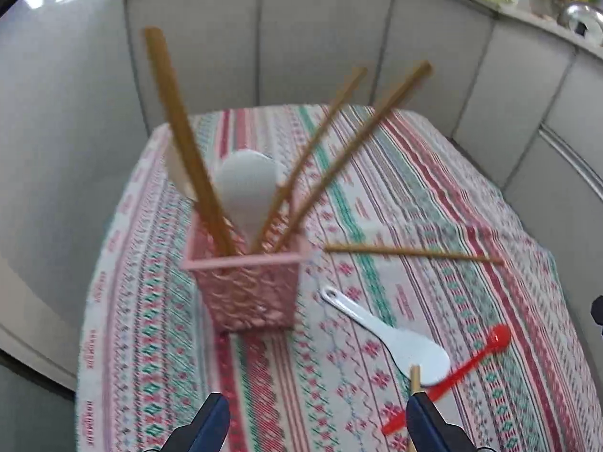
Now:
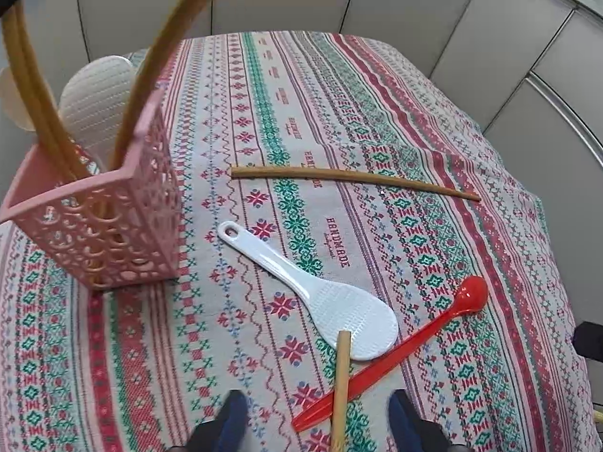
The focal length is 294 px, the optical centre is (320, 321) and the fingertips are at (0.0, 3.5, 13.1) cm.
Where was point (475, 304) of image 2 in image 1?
[502, 345]
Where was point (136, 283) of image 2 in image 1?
[261, 328]
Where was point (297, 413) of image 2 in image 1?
[385, 423]
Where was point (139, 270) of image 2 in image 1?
[268, 319]
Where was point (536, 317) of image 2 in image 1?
[550, 352]
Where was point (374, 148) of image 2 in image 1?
[424, 226]
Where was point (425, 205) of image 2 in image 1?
[463, 271]
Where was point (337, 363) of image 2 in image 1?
[411, 388]
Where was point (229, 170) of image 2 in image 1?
[321, 245]
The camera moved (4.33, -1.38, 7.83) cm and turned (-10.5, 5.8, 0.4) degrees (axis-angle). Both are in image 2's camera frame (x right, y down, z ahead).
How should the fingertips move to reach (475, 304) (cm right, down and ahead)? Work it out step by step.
Match in image 1: (502, 345)
Lens distortion: too large to triangulate
Depth by eye ≈ 20.4 cm
Right of the camera ≈ 12.0 cm
Down from the camera ≈ -1.3 cm
From the fingertips = (right, down, depth) − fingertips = (12.0, -1.3, 20.4) − (0.0, 3.5, 13.1) = (12.0, -4.8, 7.3) cm
If I closed now, would that point be between the fingertips? no
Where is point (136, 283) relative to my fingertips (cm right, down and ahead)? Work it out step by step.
Match in image 1: (261, 328)
Lens distortion: too large to triangulate
Depth by eye ≈ 16.3 cm
Right of the camera ≈ -11.9 cm
Down from the camera ≈ -2.5 cm
From the fingertips = (right, down, depth) − fingertips = (-11.9, -2.5, 16.3) − (0.0, 3.5, 13.1) = (-11.9, -6.0, 3.2) cm
If I closed now, would that point be between the fingertips? no
